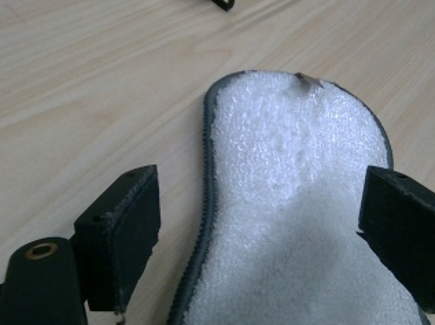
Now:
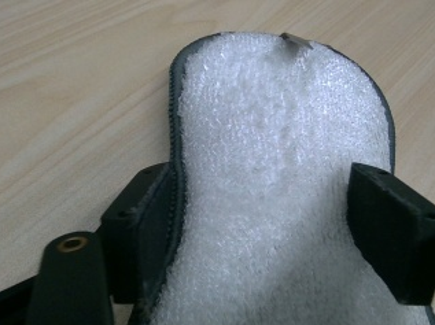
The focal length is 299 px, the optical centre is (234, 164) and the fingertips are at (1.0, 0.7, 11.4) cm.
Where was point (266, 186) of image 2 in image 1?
[285, 200]
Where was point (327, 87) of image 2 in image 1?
[335, 118]
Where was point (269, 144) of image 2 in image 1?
[287, 165]
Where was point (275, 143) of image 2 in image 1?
[292, 164]
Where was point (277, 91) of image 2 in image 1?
[294, 121]
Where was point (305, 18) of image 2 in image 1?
[307, 48]
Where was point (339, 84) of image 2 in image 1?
[345, 116]
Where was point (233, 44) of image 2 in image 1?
[257, 81]
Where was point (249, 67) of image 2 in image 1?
[270, 101]
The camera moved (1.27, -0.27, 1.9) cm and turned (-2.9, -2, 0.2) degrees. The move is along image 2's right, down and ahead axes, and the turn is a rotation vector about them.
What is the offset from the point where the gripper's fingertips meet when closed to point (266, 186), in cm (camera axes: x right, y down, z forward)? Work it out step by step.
In image 1: (285, 200)
Lens distortion: small
Corrected for the turn = (285, 200) rotated by (2.9, 2, -0.2) degrees = (296, 185)
Parallax in x = 296 - 266 = 30 px
Pixels from centre = 296 - 234 = 62 px
Depth = (focal length * move right - pixels from centre * move ahead) / parallax = (299 * 1.27 - 62 * 1.9) / 30 = (379.73 - 117.8) / 30 = 261.93 / 30 = 8.7 cm
Right of the camera = (x - centre x) * depth / focal length = (266 - 234) * 8.7 / 299 = 0.9 cm
Down from the camera = (y - centre y) * depth / focal length = (186 - 164) * 8.7 / 299 = 0.6 cm
From the fingertips = (right, down, depth) - fingertips = (0.9, 0.6, 8.7) - (1.0, 0.7, 11.4) = (-0.1, -0.1, -2.7) cm
Between the fingers? yes
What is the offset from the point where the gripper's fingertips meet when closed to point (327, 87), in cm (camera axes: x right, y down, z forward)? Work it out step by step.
In image 1: (335, 118)
Lens distortion: too large to triangulate
Depth by eye ~ 12.5 cm
Right of the camera = (x - centre x) * depth / focal length = (327 - 234) * 12.5 / 299 = 3.9 cm
Down from the camera = (y - centre y) * depth / focal length = (87 - 164) * 12.5 / 299 = -3.2 cm
From the fingertips = (right, down, depth) - fingertips = (3.9, -3.2, 12.5) - (1.0, 0.7, 11.4) = (2.9, -3.9, 1.1) cm
Between the fingers? no
